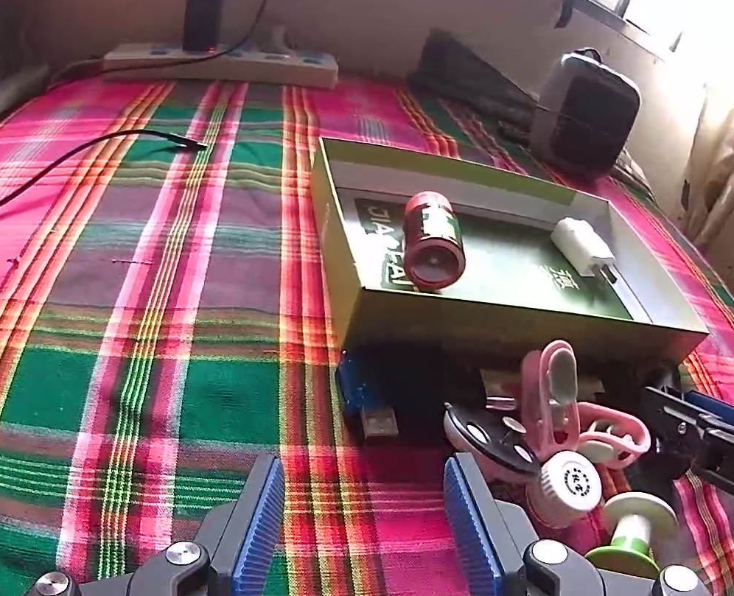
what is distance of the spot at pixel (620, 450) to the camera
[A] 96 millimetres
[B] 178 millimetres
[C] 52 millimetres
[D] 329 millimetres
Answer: [B]
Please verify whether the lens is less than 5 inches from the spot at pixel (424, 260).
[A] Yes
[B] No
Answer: [B]
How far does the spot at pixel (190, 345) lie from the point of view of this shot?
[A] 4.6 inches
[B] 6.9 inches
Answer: [B]
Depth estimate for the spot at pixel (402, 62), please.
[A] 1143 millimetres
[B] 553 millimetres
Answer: [B]
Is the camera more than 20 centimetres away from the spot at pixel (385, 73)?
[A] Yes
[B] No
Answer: [A]
